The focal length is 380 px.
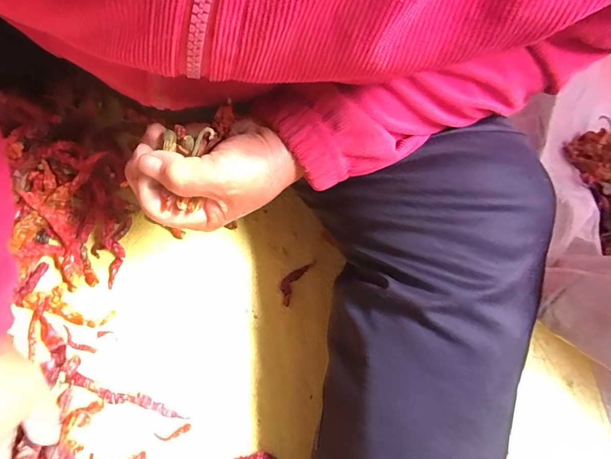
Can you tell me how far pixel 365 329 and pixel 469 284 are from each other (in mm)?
66

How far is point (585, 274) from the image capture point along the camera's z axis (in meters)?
0.29

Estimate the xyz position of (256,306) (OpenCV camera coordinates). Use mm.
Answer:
(-47, 69, 348)

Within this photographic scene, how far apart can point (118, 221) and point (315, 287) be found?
0.20m

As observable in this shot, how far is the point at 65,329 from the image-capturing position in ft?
1.03

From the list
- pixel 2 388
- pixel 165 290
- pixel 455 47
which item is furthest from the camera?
pixel 165 290

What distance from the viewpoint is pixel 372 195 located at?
0.26 m

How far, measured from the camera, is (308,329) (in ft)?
1.13

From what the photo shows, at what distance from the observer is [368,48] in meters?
0.14

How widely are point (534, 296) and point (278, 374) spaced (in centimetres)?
19.8

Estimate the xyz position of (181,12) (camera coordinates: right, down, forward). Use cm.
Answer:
(-4.4, -7.6, 12.5)

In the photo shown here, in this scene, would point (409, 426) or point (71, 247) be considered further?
point (71, 247)

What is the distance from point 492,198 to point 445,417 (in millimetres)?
128

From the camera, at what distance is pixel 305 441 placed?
317mm

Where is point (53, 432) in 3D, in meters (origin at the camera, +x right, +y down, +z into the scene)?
(-0.180, 0.144, 0.260)

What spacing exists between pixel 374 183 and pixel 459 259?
68 mm

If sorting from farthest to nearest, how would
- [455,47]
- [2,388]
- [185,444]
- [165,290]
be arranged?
[165,290] > [185,444] > [2,388] > [455,47]

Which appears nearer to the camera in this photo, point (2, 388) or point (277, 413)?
point (2, 388)

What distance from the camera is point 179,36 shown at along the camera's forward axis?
131mm

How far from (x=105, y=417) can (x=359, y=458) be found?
20.4 cm

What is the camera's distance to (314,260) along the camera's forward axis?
14.46 inches

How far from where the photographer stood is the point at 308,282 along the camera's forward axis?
0.36m
